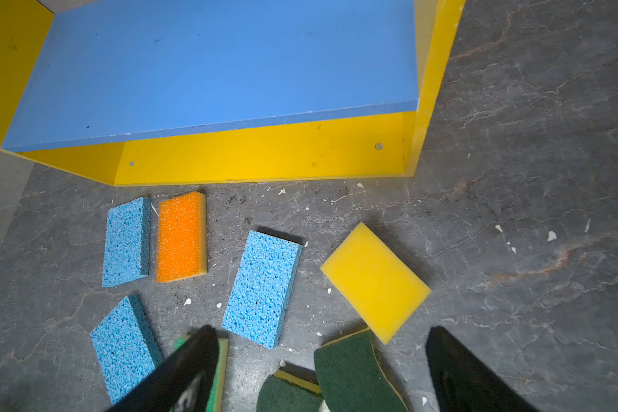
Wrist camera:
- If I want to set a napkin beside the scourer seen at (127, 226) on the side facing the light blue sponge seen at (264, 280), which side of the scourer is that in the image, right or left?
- right
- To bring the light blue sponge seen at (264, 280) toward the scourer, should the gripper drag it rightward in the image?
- no
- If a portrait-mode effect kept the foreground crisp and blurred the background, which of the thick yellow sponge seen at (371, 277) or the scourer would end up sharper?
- the thick yellow sponge
